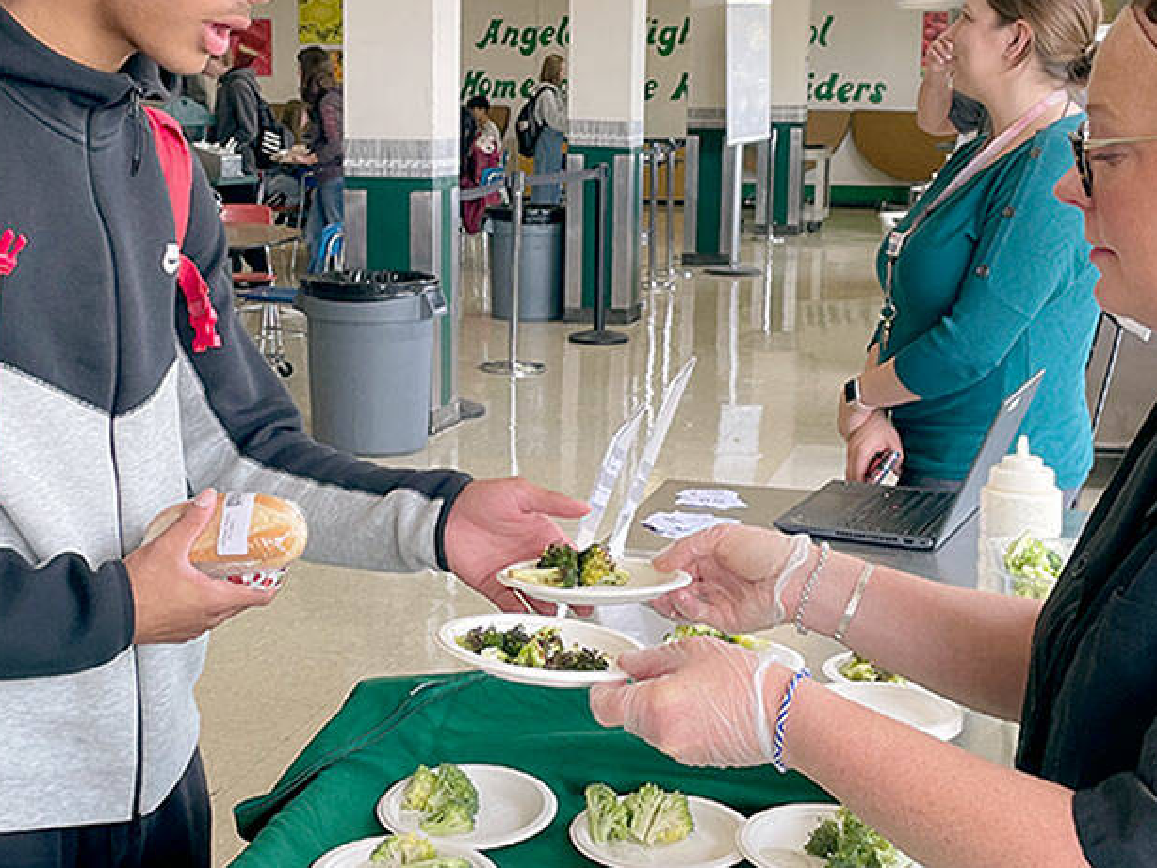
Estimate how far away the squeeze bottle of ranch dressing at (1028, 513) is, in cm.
233.4
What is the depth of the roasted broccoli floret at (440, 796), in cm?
172.1
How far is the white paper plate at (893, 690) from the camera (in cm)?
206.1
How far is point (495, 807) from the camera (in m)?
1.78
